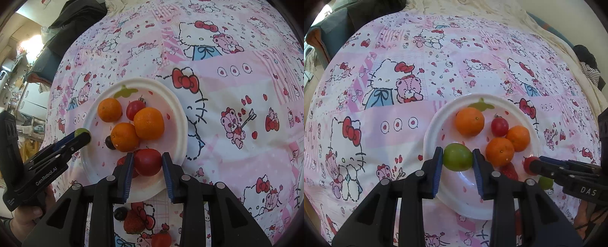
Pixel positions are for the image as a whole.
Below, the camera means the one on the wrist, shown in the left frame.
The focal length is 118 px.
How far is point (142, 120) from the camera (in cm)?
14.4
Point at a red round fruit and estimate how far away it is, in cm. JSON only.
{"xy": [148, 164], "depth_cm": 11.2}
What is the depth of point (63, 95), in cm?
29.4
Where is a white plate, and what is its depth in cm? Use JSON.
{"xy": [180, 121], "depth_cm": 13.8}
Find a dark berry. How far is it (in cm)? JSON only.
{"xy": [120, 213], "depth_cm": 14.4}
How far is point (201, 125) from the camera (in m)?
0.137
